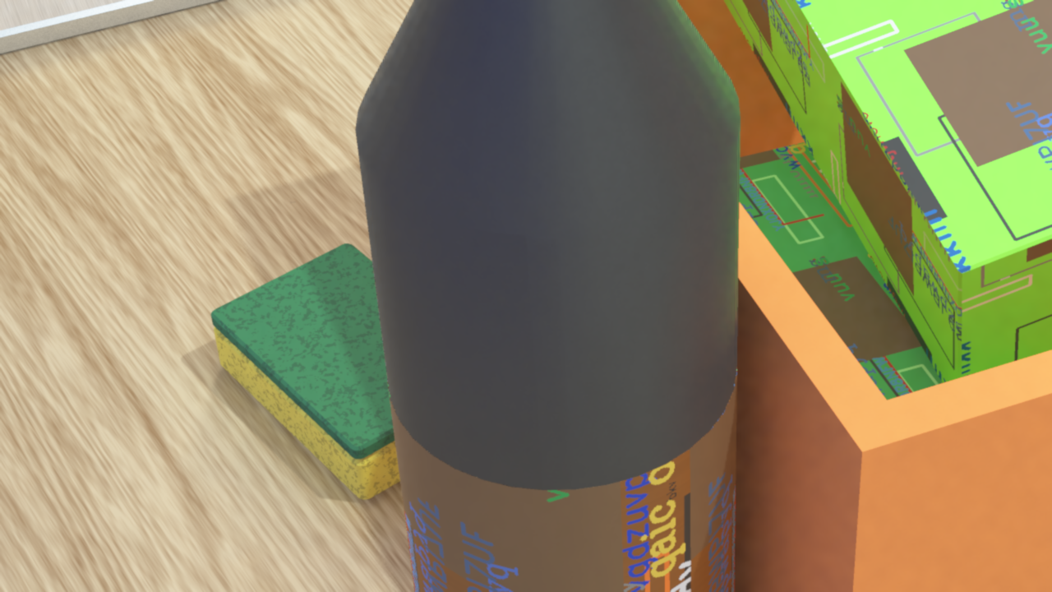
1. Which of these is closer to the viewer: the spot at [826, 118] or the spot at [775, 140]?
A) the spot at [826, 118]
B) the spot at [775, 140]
A
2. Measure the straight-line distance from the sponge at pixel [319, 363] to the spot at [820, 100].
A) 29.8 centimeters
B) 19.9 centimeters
B
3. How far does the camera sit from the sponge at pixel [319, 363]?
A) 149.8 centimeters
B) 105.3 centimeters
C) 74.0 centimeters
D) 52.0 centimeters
C
